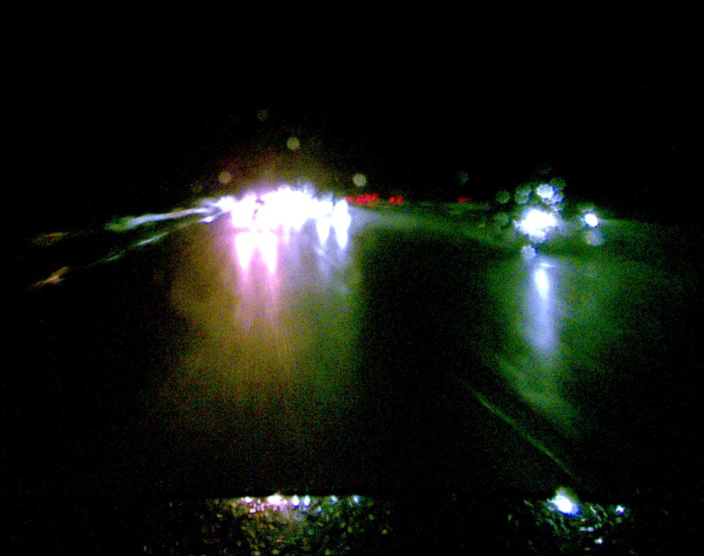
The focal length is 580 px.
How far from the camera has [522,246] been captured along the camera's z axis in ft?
57.2

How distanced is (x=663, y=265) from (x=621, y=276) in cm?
200

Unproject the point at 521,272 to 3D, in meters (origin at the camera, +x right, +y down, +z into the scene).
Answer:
(3.27, -0.13, 12.07)

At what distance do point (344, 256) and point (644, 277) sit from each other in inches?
266

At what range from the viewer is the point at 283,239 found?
2167 cm

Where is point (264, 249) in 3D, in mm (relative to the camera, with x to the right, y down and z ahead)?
(-2650, -823, 17470)

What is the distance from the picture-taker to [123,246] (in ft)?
63.7

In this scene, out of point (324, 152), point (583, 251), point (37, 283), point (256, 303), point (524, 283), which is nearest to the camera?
point (324, 152)

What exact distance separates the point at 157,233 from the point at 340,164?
24.3 m

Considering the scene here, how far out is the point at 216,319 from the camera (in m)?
7.89

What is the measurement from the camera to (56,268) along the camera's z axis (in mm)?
12905

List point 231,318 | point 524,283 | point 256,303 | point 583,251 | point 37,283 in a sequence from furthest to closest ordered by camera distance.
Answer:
point 583,251 → point 37,283 → point 524,283 → point 256,303 → point 231,318

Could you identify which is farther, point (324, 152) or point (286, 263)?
point (286, 263)

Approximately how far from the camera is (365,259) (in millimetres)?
14858

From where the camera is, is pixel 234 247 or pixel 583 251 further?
pixel 234 247

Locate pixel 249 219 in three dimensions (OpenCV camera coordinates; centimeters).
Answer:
(-488, -272, 2716)

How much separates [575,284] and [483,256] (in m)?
4.45

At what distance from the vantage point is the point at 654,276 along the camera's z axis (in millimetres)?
11496

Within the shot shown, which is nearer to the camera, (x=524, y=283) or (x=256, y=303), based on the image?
(x=256, y=303)

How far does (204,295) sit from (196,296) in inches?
5.3

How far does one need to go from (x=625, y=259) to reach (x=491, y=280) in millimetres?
4530

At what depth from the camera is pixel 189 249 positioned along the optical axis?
1823 centimetres

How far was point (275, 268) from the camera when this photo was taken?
43.7ft
